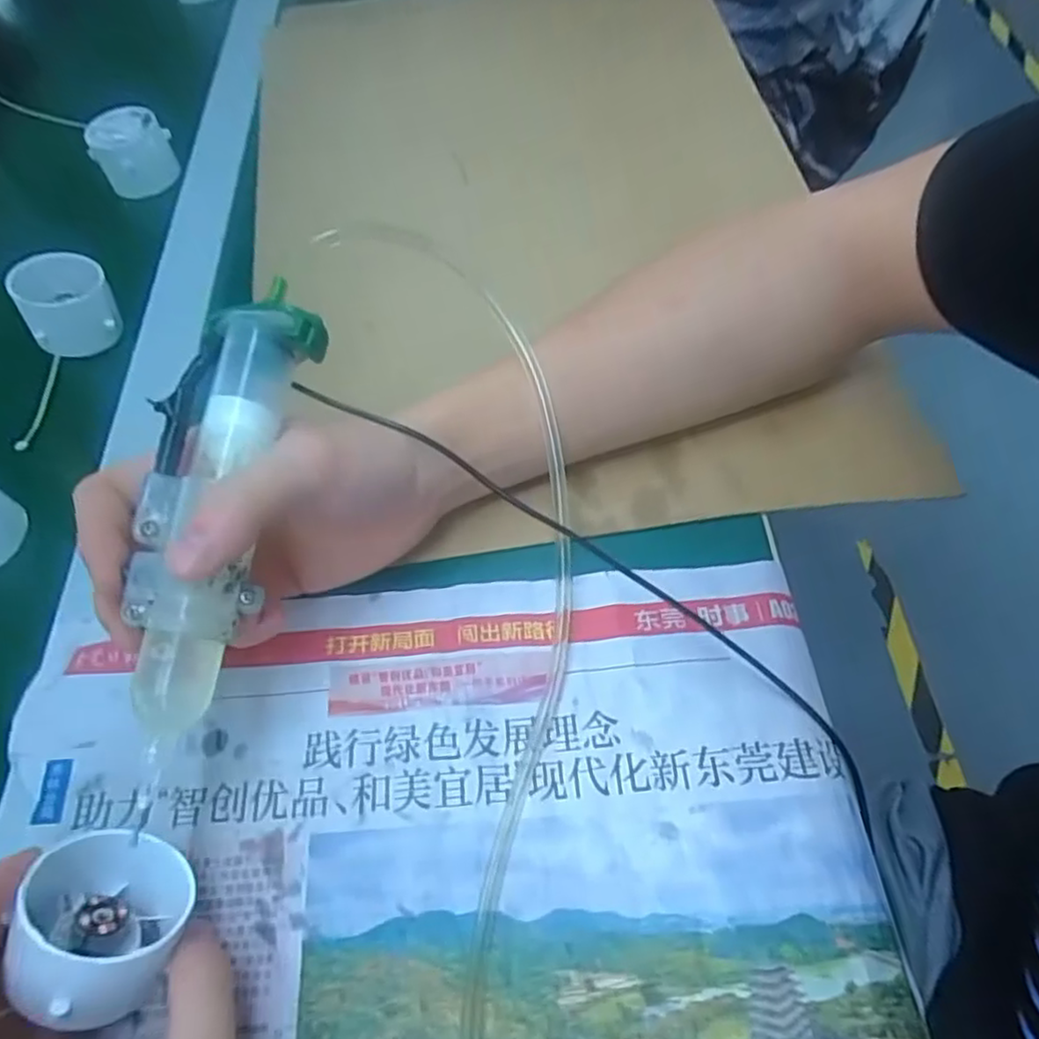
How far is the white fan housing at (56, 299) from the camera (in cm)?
42.4
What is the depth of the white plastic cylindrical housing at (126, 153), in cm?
50.7
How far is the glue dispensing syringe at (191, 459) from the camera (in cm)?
25.0
